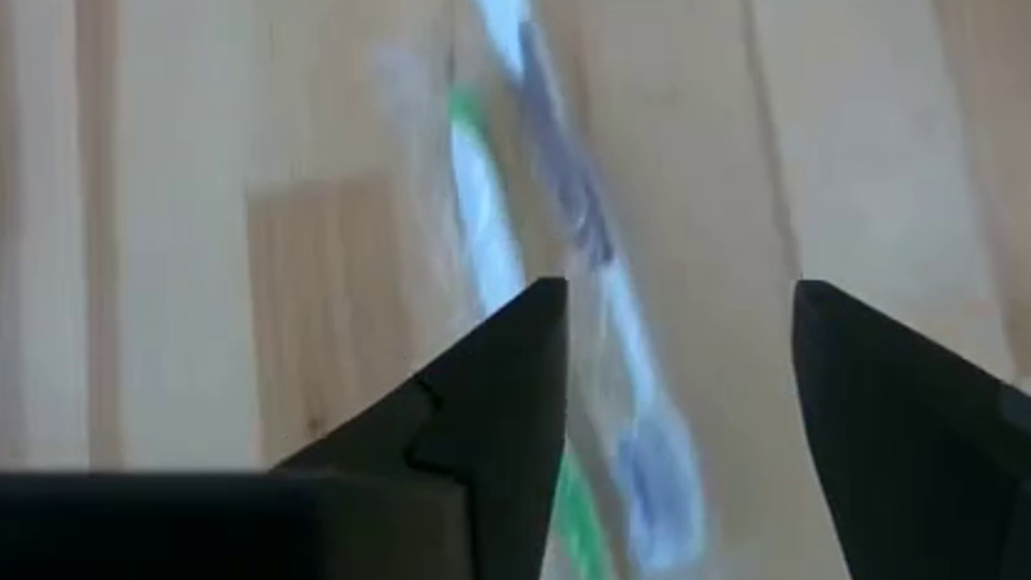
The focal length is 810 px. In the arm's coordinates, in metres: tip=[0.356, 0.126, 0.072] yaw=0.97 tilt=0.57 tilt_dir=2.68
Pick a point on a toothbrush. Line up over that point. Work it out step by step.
Toothbrush: at (658, 477)
Spot straight below the gripper: (679, 322)
Error right in the picture ≈ -0.006 m
Error up in the picture ≈ -0.034 m
Picture right, in the arm's axes = (cos(yaw), sin(yaw)) = (cos(0.97), sin(0.97)) = (0.565, 0.825)
Picture up, in the arm's axes = (-sin(yaw), cos(yaw)) = (-0.825, 0.565)
Move = error right × picture right + error up × picture up = -0.006 × (0.565, 0.825) + (-0.034) × (-0.825, 0.565) = (0.025, -0.024) m
New position = tip + move = (0.356, 0.126) + (0.025, -0.024) = (0.381, 0.102) m
Length of the move = √(0.025² + (-0.024)²) = 0.035 m
Lined up to begin with (within 0.02 m)? 0.035 ≥ 0.02, so no
